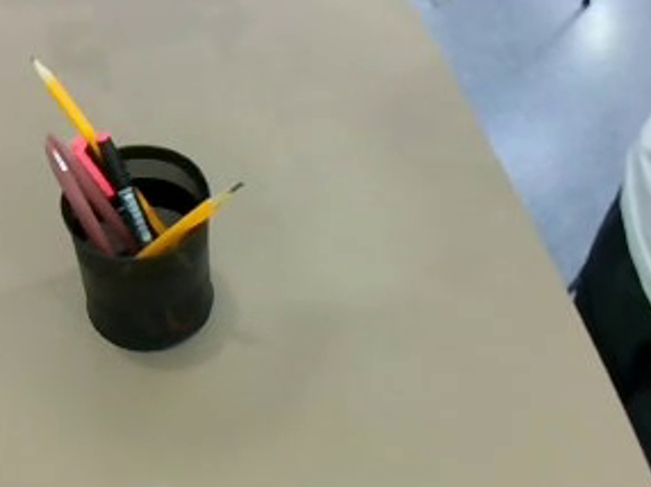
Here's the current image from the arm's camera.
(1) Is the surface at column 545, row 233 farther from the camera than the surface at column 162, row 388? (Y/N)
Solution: Y
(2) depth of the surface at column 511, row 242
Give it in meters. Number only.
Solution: 0.580
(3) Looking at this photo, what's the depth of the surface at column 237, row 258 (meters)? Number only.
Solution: 0.547
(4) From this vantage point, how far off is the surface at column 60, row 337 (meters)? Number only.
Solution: 0.498
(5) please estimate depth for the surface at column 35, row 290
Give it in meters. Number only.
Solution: 0.516
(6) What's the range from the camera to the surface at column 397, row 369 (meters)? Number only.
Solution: 0.509
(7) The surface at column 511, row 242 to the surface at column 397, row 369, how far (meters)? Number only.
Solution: 0.138
